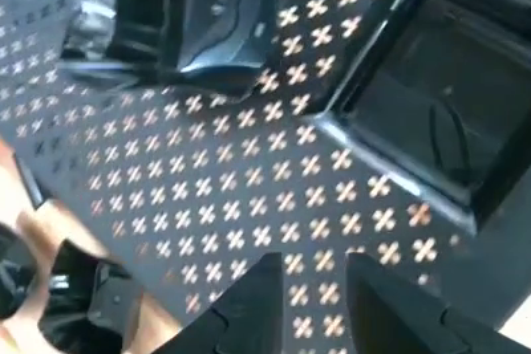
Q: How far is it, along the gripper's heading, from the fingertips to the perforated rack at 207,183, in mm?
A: 63 mm.
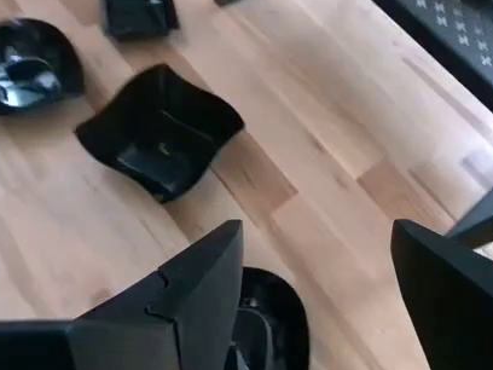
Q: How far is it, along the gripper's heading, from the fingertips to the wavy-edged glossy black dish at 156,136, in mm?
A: 195 mm.
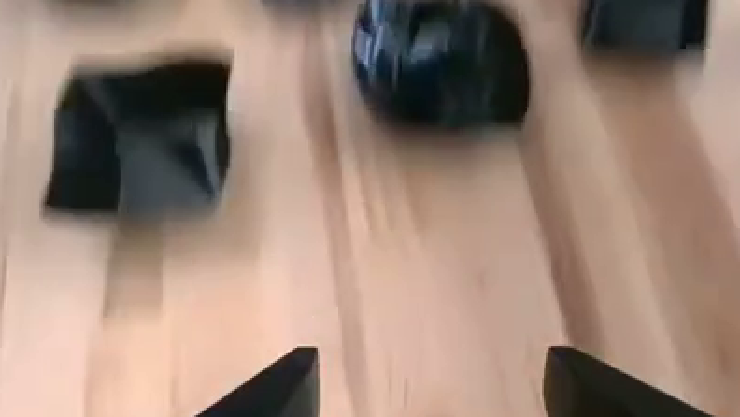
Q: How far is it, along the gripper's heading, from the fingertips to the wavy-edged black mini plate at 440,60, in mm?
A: 206 mm.
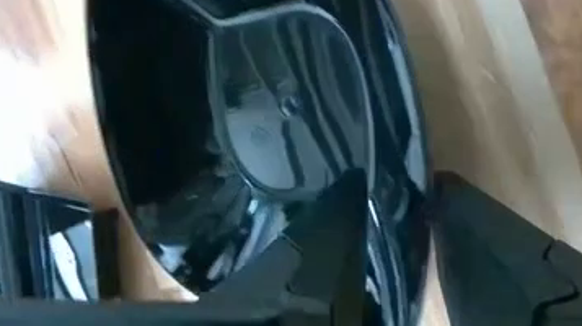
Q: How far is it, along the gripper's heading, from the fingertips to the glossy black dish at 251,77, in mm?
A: 31 mm.
